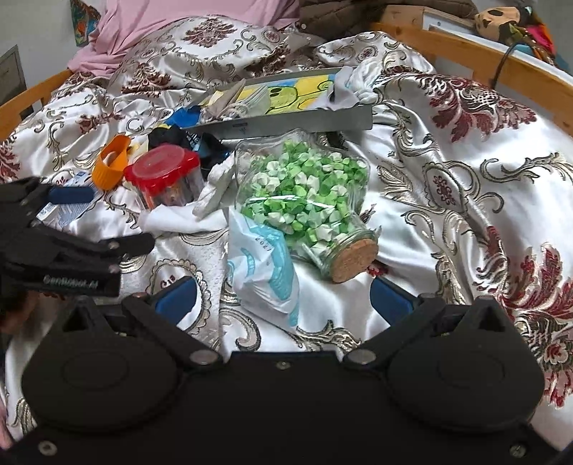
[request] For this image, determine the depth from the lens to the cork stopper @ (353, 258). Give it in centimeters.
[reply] 21.3 centimeters
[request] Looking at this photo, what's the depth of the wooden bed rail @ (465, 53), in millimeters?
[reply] 356 millimeters
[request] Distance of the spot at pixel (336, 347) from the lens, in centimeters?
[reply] 17.3 centimeters
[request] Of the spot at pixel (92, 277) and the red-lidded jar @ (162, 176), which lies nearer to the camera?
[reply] The spot at pixel (92, 277)
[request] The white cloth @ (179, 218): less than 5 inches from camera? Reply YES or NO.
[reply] NO
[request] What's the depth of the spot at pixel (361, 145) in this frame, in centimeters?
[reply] 37.7 centimeters
